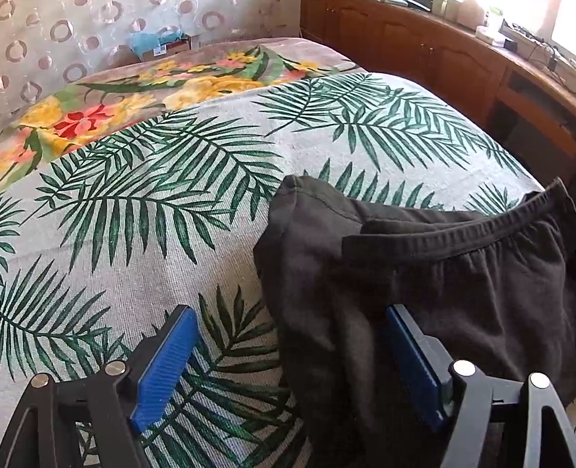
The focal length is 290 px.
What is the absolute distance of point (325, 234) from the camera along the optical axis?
0.417 ft

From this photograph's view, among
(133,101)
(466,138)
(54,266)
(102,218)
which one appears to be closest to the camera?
(54,266)

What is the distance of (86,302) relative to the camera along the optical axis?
0.411ft

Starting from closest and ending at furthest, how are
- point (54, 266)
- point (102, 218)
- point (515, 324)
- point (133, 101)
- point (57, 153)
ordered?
1. point (515, 324)
2. point (54, 266)
3. point (102, 218)
4. point (57, 153)
5. point (133, 101)

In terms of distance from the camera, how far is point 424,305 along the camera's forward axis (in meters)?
0.107

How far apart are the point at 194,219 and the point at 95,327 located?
8.2 cm

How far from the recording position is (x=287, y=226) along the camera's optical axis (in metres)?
0.125

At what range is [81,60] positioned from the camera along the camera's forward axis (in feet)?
3.870

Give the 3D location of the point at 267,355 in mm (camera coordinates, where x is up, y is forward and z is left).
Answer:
(-52, 118, 9)

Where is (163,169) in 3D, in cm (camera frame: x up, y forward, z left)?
(4.5, 18.6, 8.6)

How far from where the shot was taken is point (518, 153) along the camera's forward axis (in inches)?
38.21

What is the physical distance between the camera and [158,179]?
179 millimetres

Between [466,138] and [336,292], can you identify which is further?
[466,138]

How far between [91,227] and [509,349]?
0.239 meters

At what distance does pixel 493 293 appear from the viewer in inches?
4.27

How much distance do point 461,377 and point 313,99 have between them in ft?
0.820

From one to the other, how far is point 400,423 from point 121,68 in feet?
4.434

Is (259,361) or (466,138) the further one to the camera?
(466,138)

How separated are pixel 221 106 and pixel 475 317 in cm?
24.4

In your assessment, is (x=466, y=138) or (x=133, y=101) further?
(x=133, y=101)

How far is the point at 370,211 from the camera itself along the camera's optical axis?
0.507ft

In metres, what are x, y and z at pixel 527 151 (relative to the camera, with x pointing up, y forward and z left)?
(0.369, 0.924, -1.057)

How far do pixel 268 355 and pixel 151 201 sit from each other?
4.56 inches
